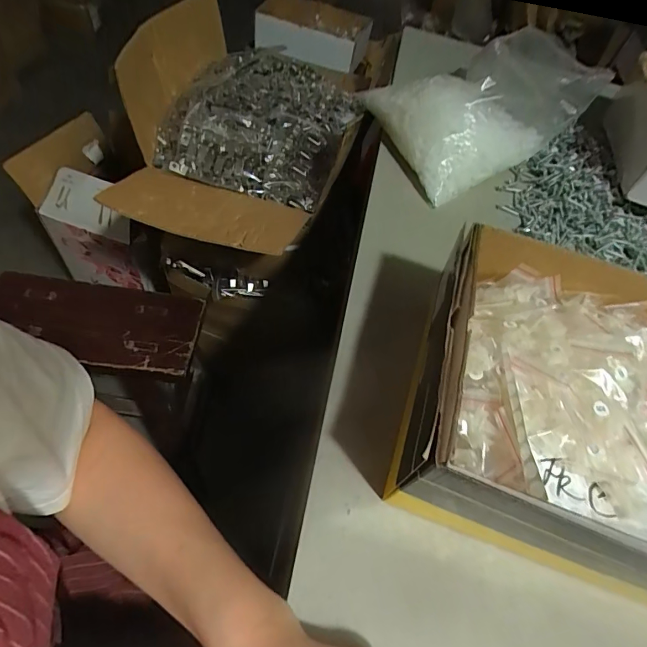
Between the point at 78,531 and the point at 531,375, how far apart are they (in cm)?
34.9

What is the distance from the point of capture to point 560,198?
0.538m

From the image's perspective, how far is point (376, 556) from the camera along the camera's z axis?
0.302 m

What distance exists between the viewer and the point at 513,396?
29.4cm

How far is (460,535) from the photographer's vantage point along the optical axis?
0.318 m

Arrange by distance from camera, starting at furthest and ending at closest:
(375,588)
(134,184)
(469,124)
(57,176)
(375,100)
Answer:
(57,176) > (134,184) > (375,100) > (469,124) > (375,588)

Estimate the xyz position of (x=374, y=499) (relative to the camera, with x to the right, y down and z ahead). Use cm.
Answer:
(3.8, 13.3, 32.5)

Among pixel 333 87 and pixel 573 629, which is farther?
pixel 333 87

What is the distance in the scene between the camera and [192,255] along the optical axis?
820mm

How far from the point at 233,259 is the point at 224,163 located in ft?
0.584

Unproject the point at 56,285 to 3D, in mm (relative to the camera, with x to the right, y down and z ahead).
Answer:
(-445, -63, 720)

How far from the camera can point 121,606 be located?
411 millimetres

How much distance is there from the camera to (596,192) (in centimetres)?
53.1

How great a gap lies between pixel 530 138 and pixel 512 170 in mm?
42

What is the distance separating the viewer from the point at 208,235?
0.602 metres

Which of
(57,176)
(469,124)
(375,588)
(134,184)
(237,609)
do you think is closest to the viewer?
(237,609)

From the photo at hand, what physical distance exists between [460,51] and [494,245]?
53.1cm

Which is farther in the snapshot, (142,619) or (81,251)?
(81,251)

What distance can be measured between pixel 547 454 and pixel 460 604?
0.388 feet

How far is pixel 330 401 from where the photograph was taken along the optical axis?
0.362 meters

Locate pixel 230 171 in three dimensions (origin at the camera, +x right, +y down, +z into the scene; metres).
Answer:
(-0.149, -0.245, 0.695)

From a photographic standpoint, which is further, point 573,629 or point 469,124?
point 469,124

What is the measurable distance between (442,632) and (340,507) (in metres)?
0.100
